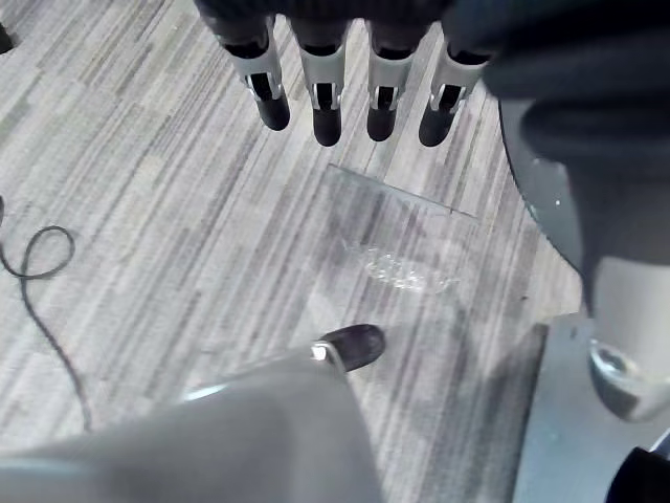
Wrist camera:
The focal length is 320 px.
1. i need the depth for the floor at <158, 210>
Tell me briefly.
I'd say 56.4cm.
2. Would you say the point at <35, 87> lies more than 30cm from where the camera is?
yes
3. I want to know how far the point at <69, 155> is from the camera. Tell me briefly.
Its depth is about 57.9cm.
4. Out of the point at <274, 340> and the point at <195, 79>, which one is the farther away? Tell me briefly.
It would be the point at <195, 79>.
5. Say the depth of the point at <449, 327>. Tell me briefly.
Close to 55.3cm.
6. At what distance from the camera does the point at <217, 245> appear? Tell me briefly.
Estimated at 55.4cm.
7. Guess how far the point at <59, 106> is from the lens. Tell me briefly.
It's 60.9cm away.
